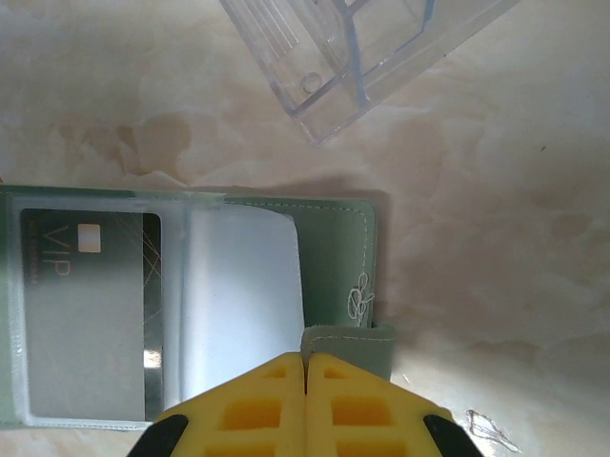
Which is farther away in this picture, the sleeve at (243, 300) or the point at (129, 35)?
The point at (129, 35)
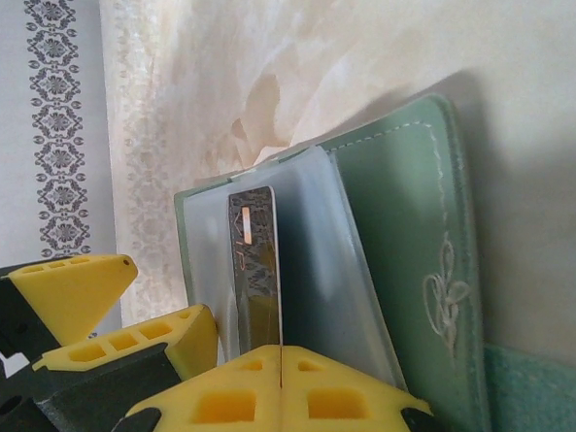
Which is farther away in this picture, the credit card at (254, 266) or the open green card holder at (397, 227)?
The credit card
